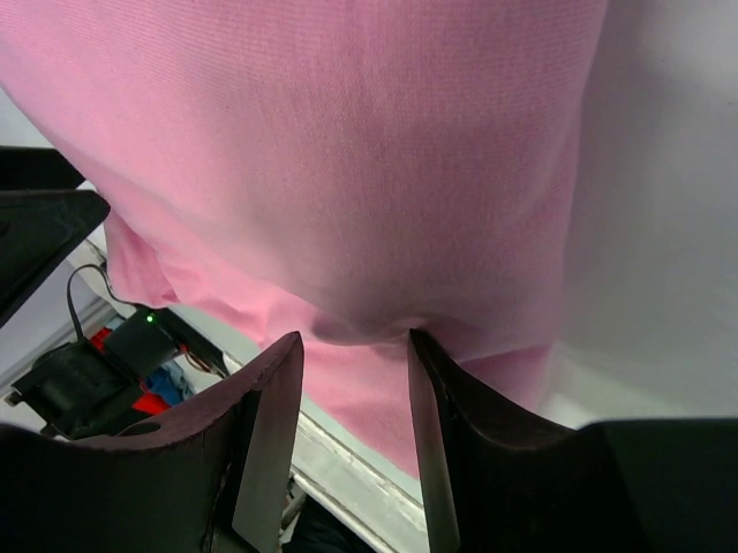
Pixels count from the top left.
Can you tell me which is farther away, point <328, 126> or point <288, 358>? Point <288, 358>, it's more distant.
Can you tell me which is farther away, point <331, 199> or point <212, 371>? Point <212, 371>, it's more distant.
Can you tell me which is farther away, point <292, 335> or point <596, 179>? Point <292, 335>, it's more distant.
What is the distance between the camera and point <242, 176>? It's roughly 4.1 in from the lens.
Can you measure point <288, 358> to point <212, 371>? I get 17.7 in.
